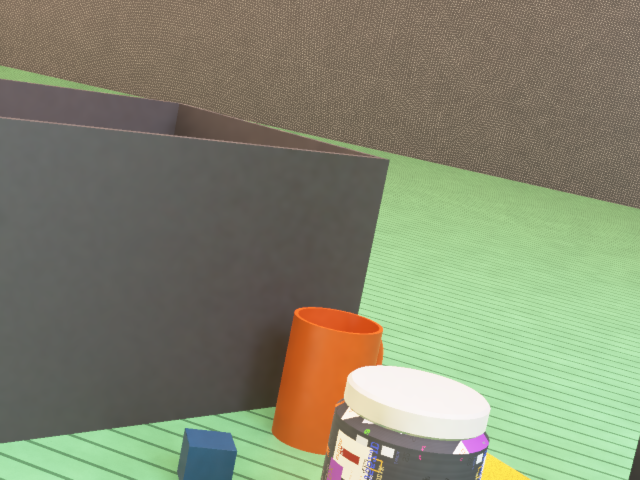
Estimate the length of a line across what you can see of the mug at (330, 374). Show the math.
Real span ≈ 12.0 cm
Edges: (315, 453), (343, 311)
Span in the image = √((343 - 315)² + (453 - 311)²) = 145 px
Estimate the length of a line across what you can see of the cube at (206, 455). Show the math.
Real span ≈ 3.9 cm
Edges: (180, 453), (235, 459)
Span in the image = √((235 - 180)² + (459 - 453)²) = 55 px
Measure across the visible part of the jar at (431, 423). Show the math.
Real span ≈ 8.4 cm
Edges: (332, 423), (486, 423)
Span in the image = 486 - 332 = 154 px
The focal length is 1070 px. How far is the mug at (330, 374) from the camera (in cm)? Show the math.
Depth = focal length · real span / span in the image = 1070 · 12.0 / 145 = 88.6 cm
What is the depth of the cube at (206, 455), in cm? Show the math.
Depth = focal length · real span / span in the image = 1070 · 3.9 / 55 = 75.9 cm
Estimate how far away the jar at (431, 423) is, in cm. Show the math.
Depth = focal length · real span / span in the image = 1070 · 8.4 / 154 = 58.4 cm
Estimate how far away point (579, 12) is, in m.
3.76
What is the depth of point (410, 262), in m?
1.75
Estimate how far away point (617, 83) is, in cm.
373.4
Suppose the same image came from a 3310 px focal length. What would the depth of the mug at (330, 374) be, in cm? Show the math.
Depth = focal length · real span / span in the image = 3310 · 12.0 / 145 = 273.9 cm
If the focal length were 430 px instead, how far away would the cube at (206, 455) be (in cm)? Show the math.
Depth = focal length · real span / span in the image = 430 · 3.9 / 55 = 30.5 cm
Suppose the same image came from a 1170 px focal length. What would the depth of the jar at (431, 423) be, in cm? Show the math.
Depth = focal length · real span / span in the image = 1170 · 8.4 / 154 = 63.8 cm
